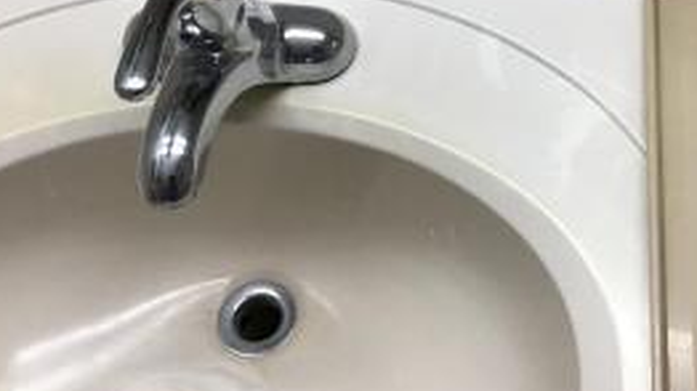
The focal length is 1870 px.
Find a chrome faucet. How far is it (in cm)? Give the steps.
Pixel: (214, 62)
Edge pixels: (139, 158), (285, 3)
Size in pixels = √((285 - 139)² + (158 - 3)²) = 213 px
Physical size ≈ 10.5 cm
Distance from the camera = focal length · physical size / size in pixels = 1870 · 10.5 / 213 = 92.2 cm
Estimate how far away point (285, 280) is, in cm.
104.1
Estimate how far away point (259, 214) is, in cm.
103.4
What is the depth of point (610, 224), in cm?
93.1
